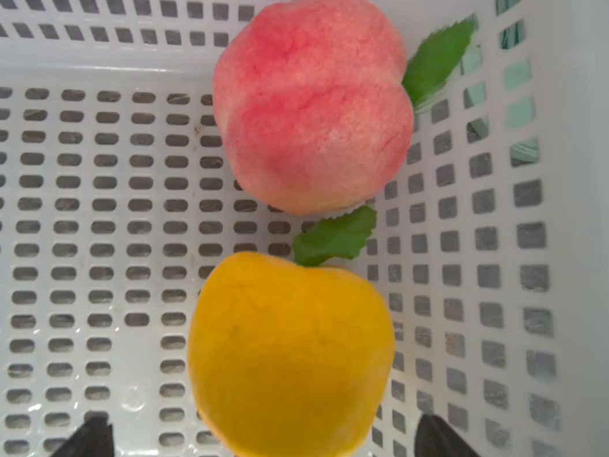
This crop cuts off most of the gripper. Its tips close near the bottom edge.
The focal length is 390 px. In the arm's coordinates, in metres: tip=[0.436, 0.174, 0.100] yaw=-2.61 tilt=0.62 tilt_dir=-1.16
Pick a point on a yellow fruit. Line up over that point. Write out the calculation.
Yellow fruit: at (289, 365)
Where the gripper would land: (257, 415)
Gap right in the picture ≈ 0.009 m
Gap up in the picture ≈ 0.013 m
Picture right, in the arm's axes = (cos(yaw), sin(yaw)) = (cos(-2.61), sin(-2.61)) = (-0.862, -0.507)
Picture up, in the arm's axes = (-sin(yaw), cos(yaw)) = (0.507, -0.862)
Move = gap right × picture right + gap up × picture up = 0.009 × (-0.862, -0.507) + 0.013 × (0.507, -0.862) = (-0.001, -0.016) m
Goal = tip + move = (0.436, 0.174) + (-0.001, -0.016) = (0.435, 0.158) m
Distance to move = √((-0.001)² + (-0.016)²) = 0.016 m
Lined up already (within 0.02 m)? 0.016 < 0.02, so yes
